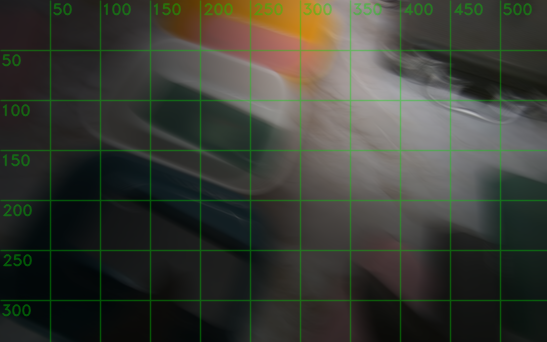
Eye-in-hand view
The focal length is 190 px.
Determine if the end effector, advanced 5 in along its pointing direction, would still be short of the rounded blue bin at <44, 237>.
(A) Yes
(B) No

(B)

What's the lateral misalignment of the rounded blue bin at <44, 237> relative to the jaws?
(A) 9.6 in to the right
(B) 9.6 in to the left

(B)

